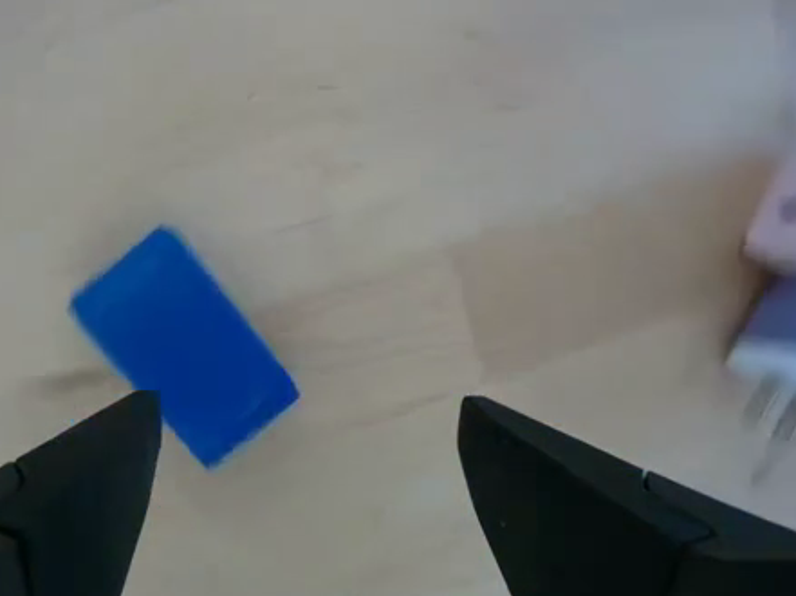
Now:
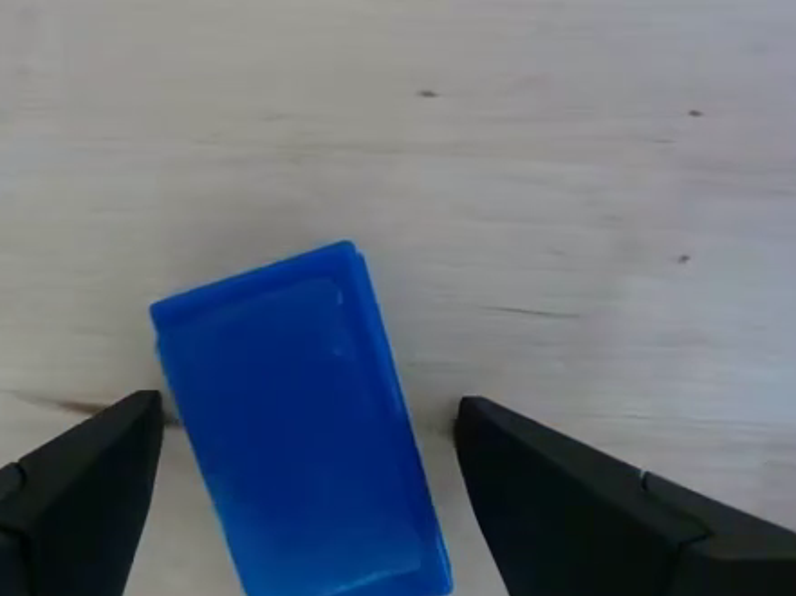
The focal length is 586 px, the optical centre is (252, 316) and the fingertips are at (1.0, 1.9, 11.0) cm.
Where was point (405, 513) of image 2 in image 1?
[261, 366]
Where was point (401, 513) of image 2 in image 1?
[260, 368]
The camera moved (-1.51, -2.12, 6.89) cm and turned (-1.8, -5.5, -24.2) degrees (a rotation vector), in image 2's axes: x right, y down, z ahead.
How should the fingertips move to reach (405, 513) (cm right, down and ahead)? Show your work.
Same point in image 1: (261, 366)
Lens distortion: small
Corrected for the turn = (261, 366) rotated by (1.8, 5.5, 24.2) degrees = (298, 359)
Parallax in y = 359 − 513 = -154 px
Pixels from centre = 359 − 316 = 43 px
Depth = (focal length × move down − pixels from centre × move ahead) / parallax = (586 × (-2.12) − 43 × 6.89) / (-154) = (-1242.32 − 296.27) / (-154) = -1538.59 / (-154) = 10.0 cm
Right of the camera = (x − centre x) × depth / focal length = (405 − 252) × 10.0 / 586 = 2.6 cm
Down from the camera = (y − centre y) × depth / focal length = (513 − 316) × 10.0 / 586 = 3.4 cm
From the fingertips = (right, down, depth) − fingertips = (2.6, 3.4, 10.0) − (1.0, 1.9, 11.0) = (1.6, 1.5, -1.0) cm
Between the fingers? maybe
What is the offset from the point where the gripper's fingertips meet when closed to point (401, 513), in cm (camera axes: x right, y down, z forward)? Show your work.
Same point in image 1: (260, 368)
Lens distortion: small
Corrected for the turn = (260, 368) rotated by (1.8, 5.5, 24.2) degrees = (296, 361)
Parallax in y = 361 − 513 = -152 px
Pixels from centre = 361 − 316 = 45 px
Depth = (focal length × move down − pixels from centre × move ahead) / parallax = (586 × (-2.12) − 45 × 6.89) / (-152) = (-1242.32 − 310.05) / (-152) = -1552.37 / (-152) = 10.2 cm
Right of the camera = (x − centre x) × depth / focal length = (401 − 252) × 10.2 / 586 = 2.6 cm
Down from the camera = (y − centre y) × depth / focal length = (513 − 316) × 10.2 / 586 = 3.4 cm
From the fingertips = (right, down, depth) − fingertips = (2.6, 3.4, 10.2) − (1.0, 1.9, 11.0) = (1.6, 1.5, -0.8) cm
Between the fingers? maybe
